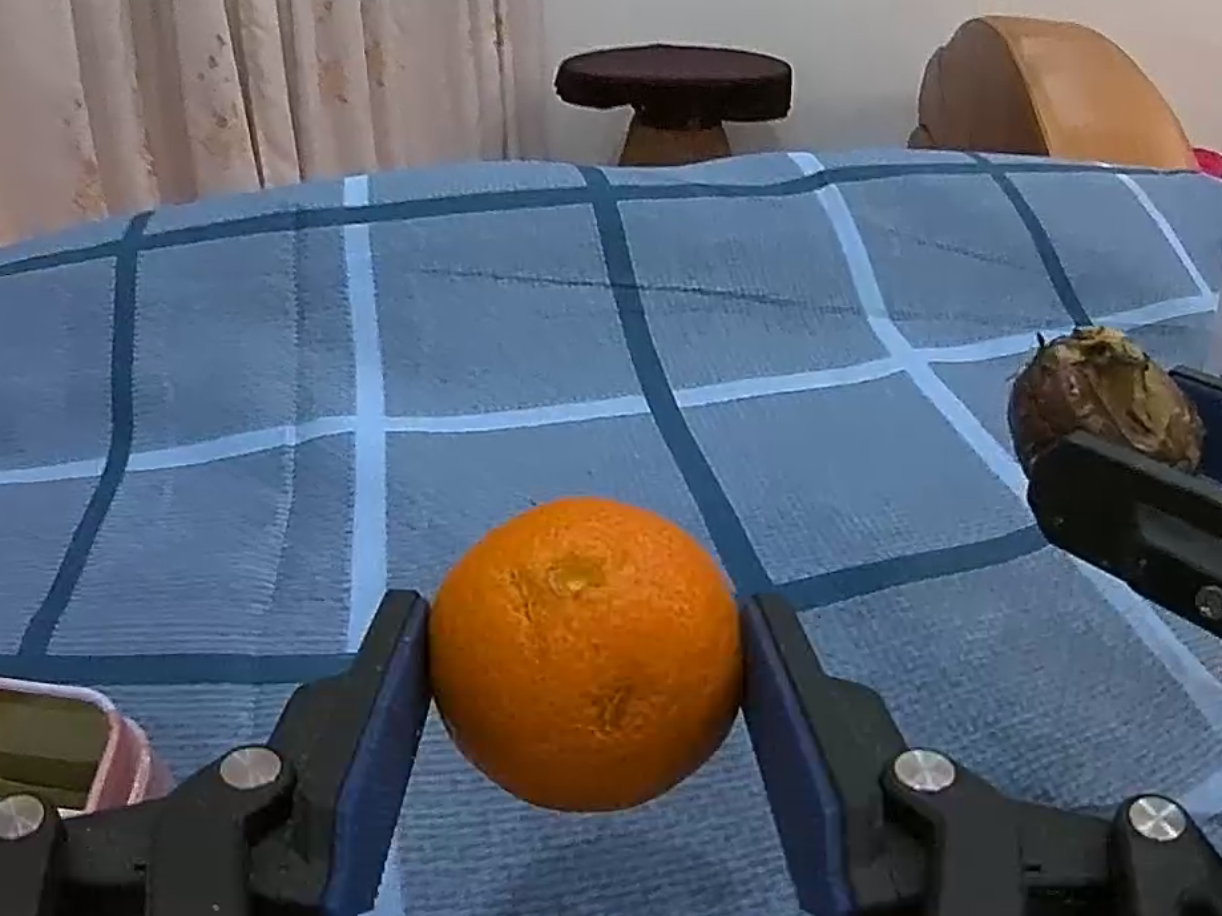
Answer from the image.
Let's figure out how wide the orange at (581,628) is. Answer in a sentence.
I'd put it at 1.7 inches.
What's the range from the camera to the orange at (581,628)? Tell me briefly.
Around 4.0 inches.
